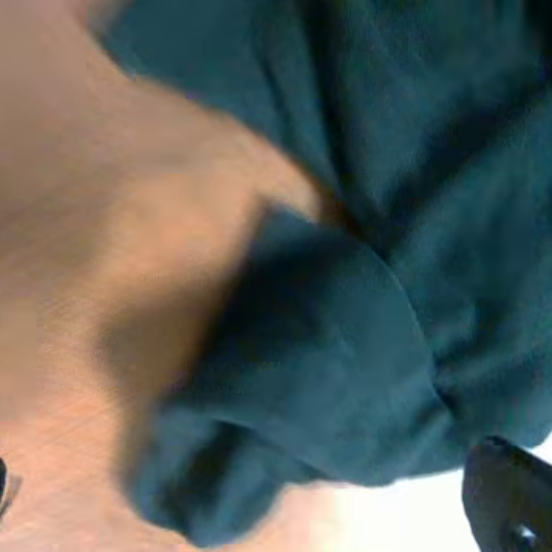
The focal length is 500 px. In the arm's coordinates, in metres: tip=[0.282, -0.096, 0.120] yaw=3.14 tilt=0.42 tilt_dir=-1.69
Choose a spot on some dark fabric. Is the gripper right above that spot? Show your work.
Dark fabric: pixel (477, 115)
Where the gripper would land: (217, 357)
Gap right in the image ~ 0.106 m
Gap up in the image ~ 0.101 m
Image right, in the arm's axes = (cos(yaw), sin(yaw)) = (cos(3.14), sin(3.14)) = (-1.000, 0.002)
Image up, in the arm's axes = (-sin(yaw), cos(yaw)) = (-0.002, -1.000)
Move = gap right * image right + gap up * image up = 0.106 * (-1.000, 0.002) + 0.101 * (-0.002, -1.000) = (-0.106, -0.101) m
Goal = tip + move = (0.282, -0.096) + (-0.106, -0.101) = (0.176, -0.197) m
Distance to move = sqrt((-0.106)**2 + (-0.101)**2) = 0.146 m
Lined up (within 0.02 m)? 0.146 >= 0.02, so no
